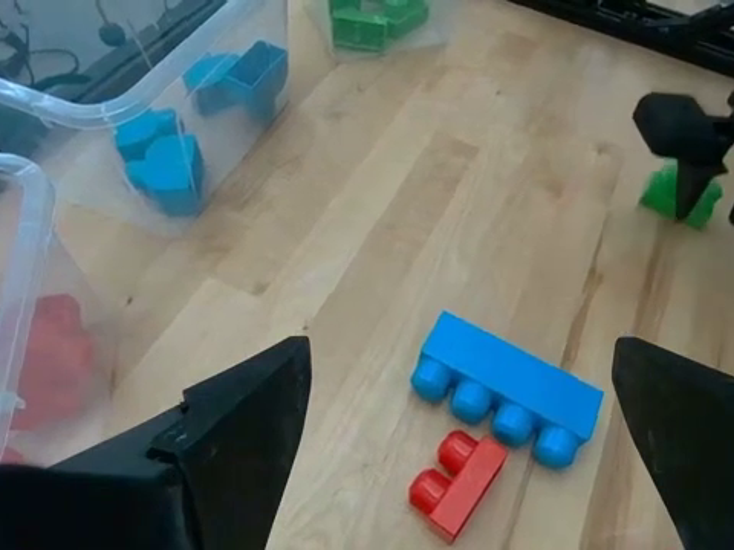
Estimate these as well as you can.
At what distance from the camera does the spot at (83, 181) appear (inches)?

16.6in

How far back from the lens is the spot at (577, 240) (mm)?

447mm

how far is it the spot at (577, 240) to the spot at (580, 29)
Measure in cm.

36.0cm

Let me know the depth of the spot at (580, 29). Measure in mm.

635mm

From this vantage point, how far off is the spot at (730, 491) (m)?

0.067m

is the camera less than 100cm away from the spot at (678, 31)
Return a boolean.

true

